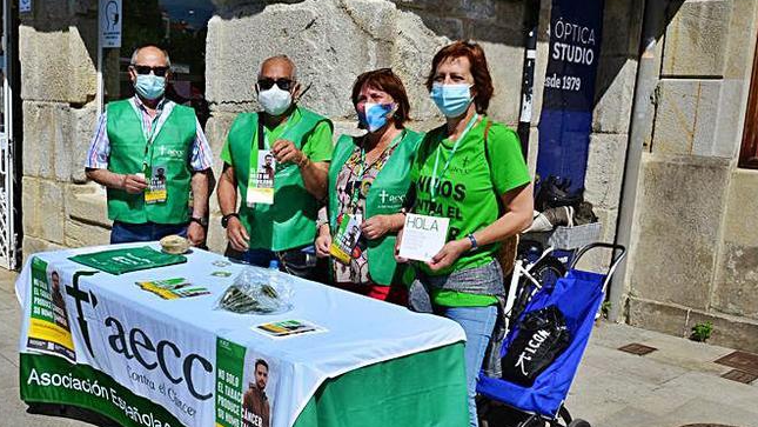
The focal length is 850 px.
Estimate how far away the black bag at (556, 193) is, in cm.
620.3
